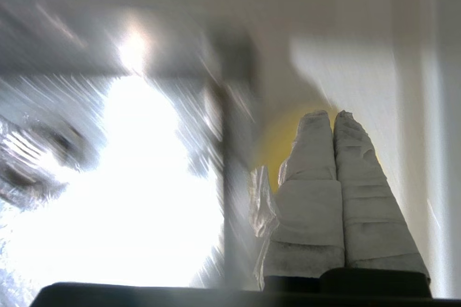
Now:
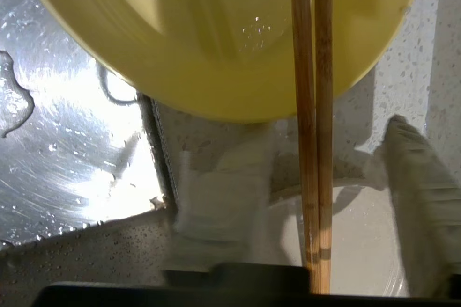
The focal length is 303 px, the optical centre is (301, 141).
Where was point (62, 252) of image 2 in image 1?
out of view
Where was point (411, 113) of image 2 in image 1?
hidden
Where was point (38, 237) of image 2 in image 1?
out of view
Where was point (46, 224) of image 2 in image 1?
out of view
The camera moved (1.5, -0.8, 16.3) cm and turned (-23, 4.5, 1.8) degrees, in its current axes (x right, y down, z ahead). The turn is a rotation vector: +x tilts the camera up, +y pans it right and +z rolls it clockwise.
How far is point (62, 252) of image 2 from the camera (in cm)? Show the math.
In image 1: out of view, so can't triangulate
Depth by eye: about 31.6 cm
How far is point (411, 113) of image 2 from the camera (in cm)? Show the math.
In image 1: hidden, so can't triangulate
Depth by eye: about 19.6 cm
